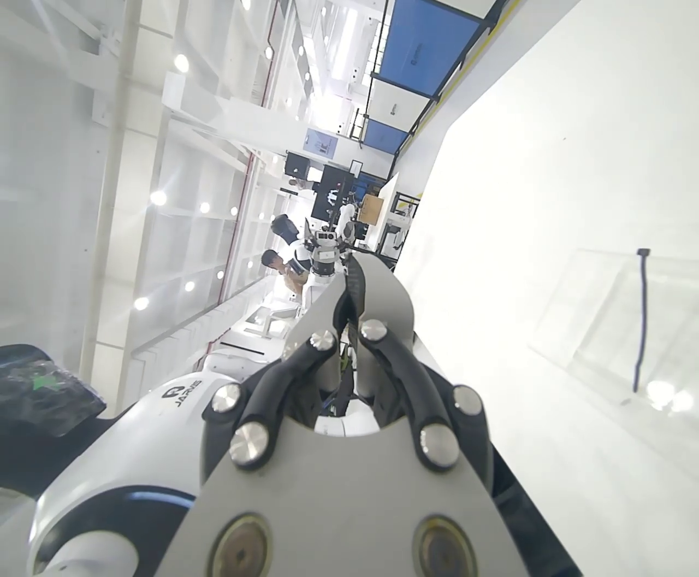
* **more remote of the spot at <458, 100> and the spot at <479, 112>:** The spot at <458, 100>.
* **larger camera distance the spot at <116, 137> or the spot at <237, 265>:** The spot at <237, 265>.
* **farther-by the spot at <125, 71> vs the spot at <469, 294>:** 2.0 metres.
